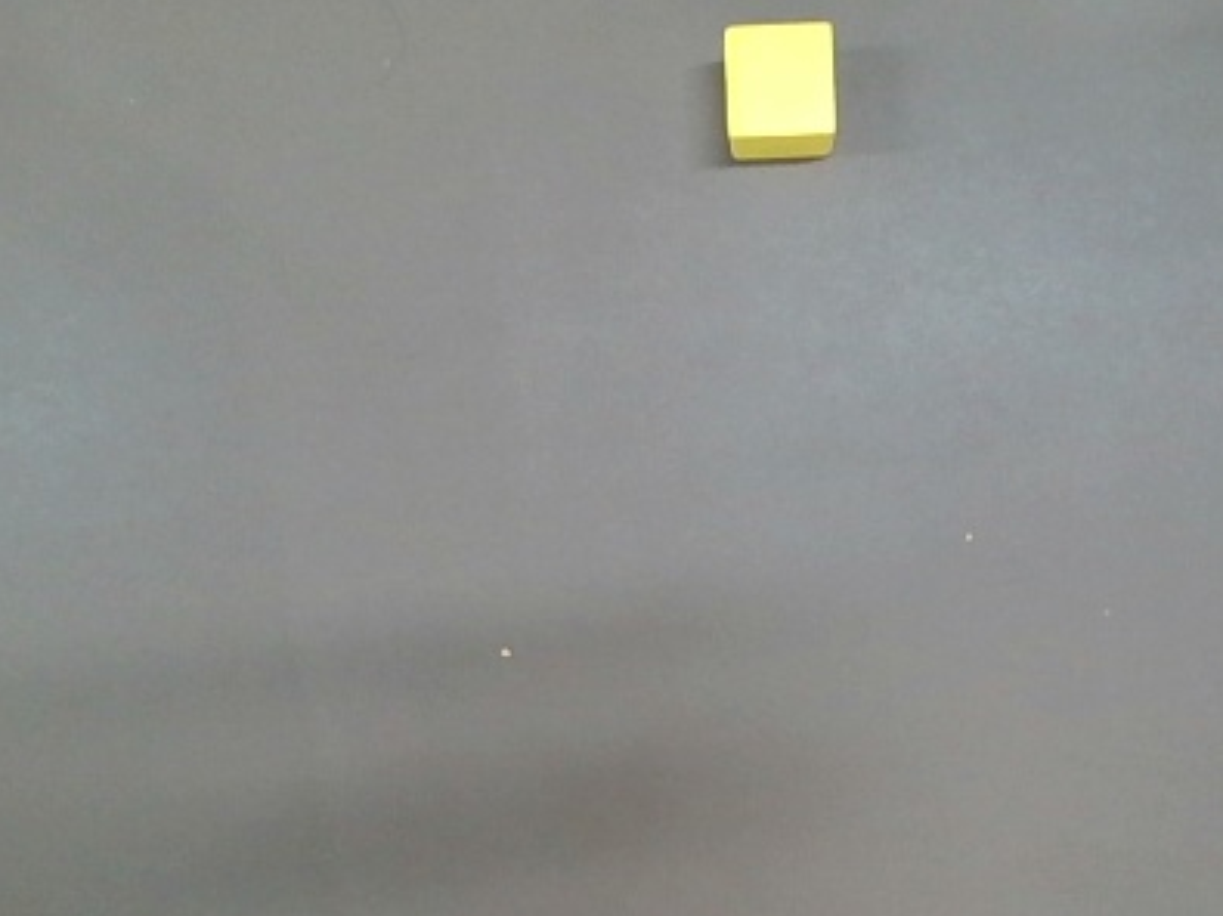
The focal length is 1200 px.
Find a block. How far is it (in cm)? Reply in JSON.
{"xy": [781, 85], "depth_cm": 54.2}
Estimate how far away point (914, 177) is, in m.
0.591
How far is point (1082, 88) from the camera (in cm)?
58.4
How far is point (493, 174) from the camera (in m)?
0.592
